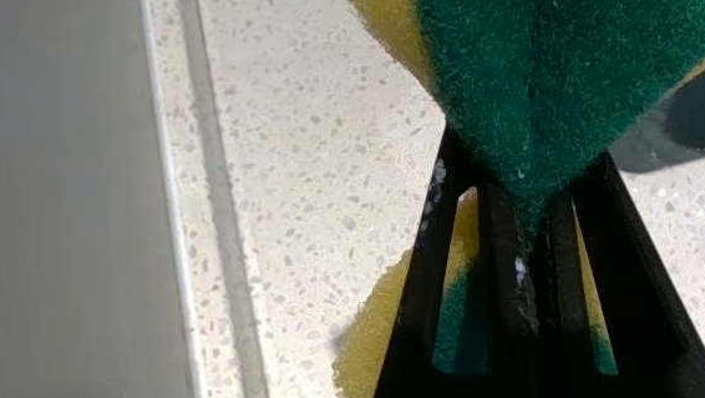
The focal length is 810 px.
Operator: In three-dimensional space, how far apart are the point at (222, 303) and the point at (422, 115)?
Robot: About 11.6 cm.
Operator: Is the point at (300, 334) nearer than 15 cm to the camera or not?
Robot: No
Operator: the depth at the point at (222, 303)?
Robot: The point at (222, 303) sits about 31.2 cm away.
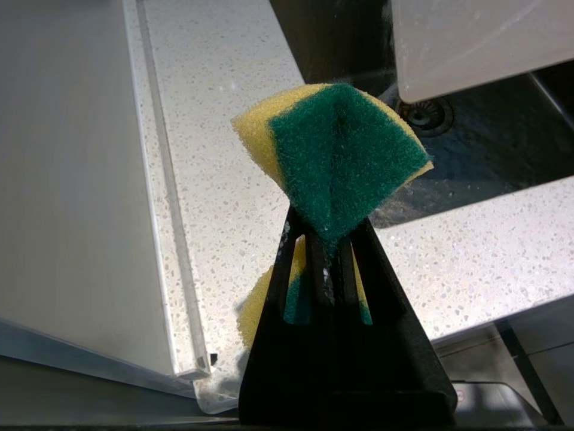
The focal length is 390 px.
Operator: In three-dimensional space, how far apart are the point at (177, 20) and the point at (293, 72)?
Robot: About 17.4 cm.
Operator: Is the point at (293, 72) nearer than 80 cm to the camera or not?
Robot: Yes
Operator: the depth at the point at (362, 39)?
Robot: The point at (362, 39) sits about 67.3 cm away.
